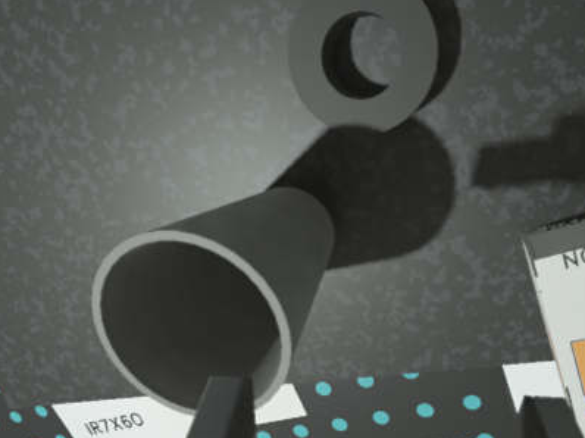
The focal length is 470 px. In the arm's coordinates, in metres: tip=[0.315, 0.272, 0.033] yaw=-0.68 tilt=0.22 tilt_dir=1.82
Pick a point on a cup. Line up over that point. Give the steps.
Cup: pixel (210, 303)
Where the gripper would land: (419, 240)
Offset right in the image ≈ -0.085 m
Offset up in the image ≈ -0.022 m
Image right, in the arm's axes = (cos(yaw), sin(yaw)) = (cos(-0.68), sin(-0.68)) = (0.778, -0.629)
Image up, in the arm's axes = (-sin(yaw), cos(yaw)) = (0.629, 0.778)
Move = offset right * image right + offset up * image up = -0.085 * (0.778, -0.629) + (-0.022) * (0.629, 0.778) = (-0.080, 0.036) m
Goal = tip + move = (0.315, 0.272) + (-0.080, 0.036) = (0.235, 0.308) m
Distance to move = sqrt((-0.080)^2 + 0.036^2) = 0.088 m
Lined up to begin with (within 0.02 m)? 0.088 >= 0.02, so no
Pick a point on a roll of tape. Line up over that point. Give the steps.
Roll of tape: pixel (321, 41)
Where the gripper would land: (419, 240)
Offset right in the image ≈ -0.047 m
Offset up in the image ≈ 0.085 m
Image right, in the arm's axes = (cos(yaw), sin(yaw)) = (cos(-0.68), sin(-0.68)) = (0.778, -0.629)
Image up, in the arm's axes = (-sin(yaw), cos(yaw)) = (0.629, 0.778)
Move = offset right * image right + offset up * image up = -0.047 * (0.778, -0.629) + 0.085 * (0.629, 0.778) = (0.017, 0.096) m
Goal = tip + move = (0.315, 0.272) + (0.017, 0.096) = (0.332, 0.368) m
Distance to move = sqrt(0.017^2 + 0.096^2) = 0.097 m
Lined up to begin with (within 0.02 m)? 0.097 >= 0.02, so no
